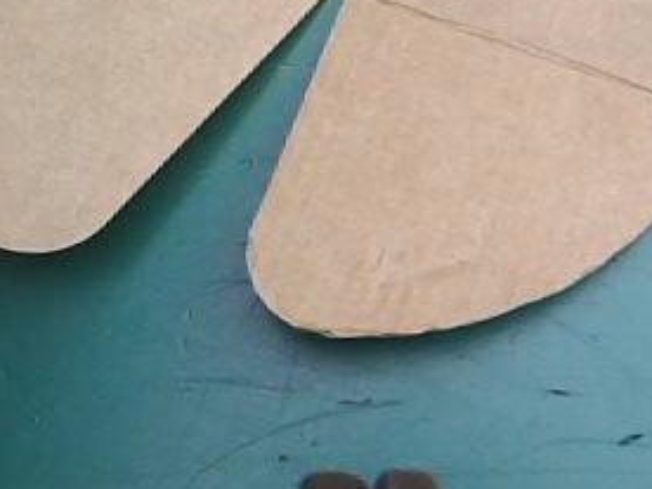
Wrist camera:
Camera distance of pixel column 620, row 253 (cm)? Answer in a sentence.
From the viewpoint of this photo, pixel column 620, row 253 is 28 cm away.

Tell me how far into the scene pixel column 83, row 468 sits, measured from the camera. I need it in cm. Answer in a sentence.
The camera sees pixel column 83, row 468 at a depth of 27 cm.

From the camera, how far is pixel column 334, row 367 (cm)? Answer in a sentence.
From the viewpoint of this photo, pixel column 334, row 367 is 27 cm away.

How far back from the lens is pixel column 388, row 464 (cm)? Answer in a sentence.
The estimated depth of pixel column 388, row 464 from the camera is 27 cm.

camera to pixel column 527, row 93 distance pls
I need it in cm. Answer in a sentence.
Measured from the camera, pixel column 527, row 93 is 28 cm away.

Find the distance between pixel column 575, row 98 and the camera. I need it in cm. Answer in a sentence.
Pixel column 575, row 98 appears at a camera distance of 28 cm.

